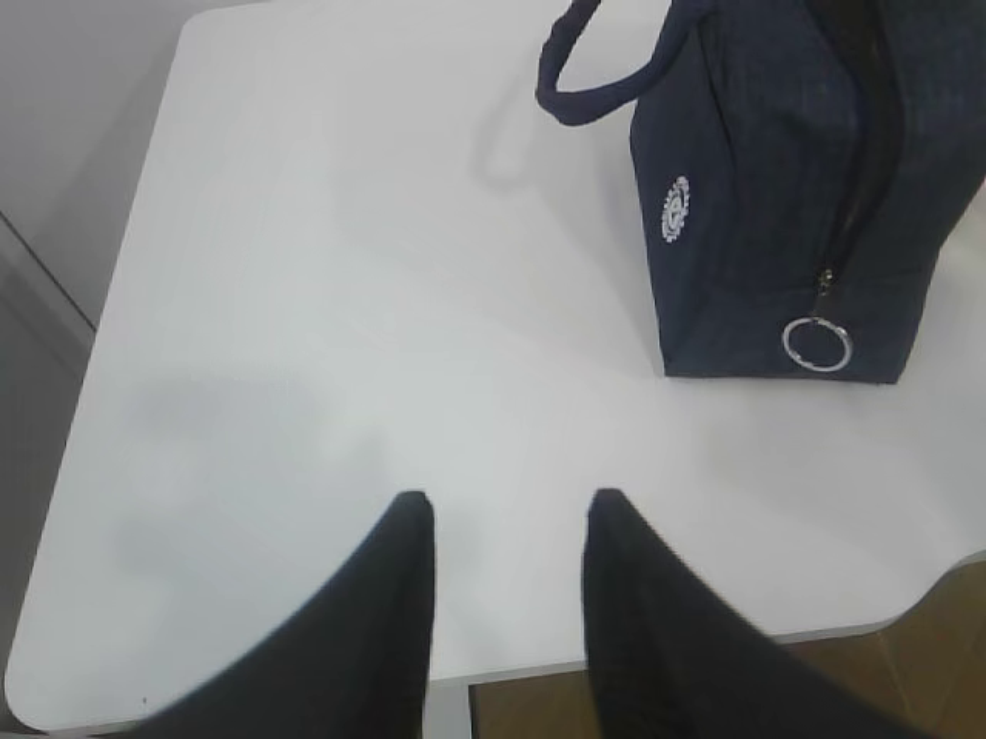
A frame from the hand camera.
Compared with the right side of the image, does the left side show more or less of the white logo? less
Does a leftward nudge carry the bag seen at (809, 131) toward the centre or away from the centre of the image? toward the centre
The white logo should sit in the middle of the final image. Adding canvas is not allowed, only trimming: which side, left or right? left
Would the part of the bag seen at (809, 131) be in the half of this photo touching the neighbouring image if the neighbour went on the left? no
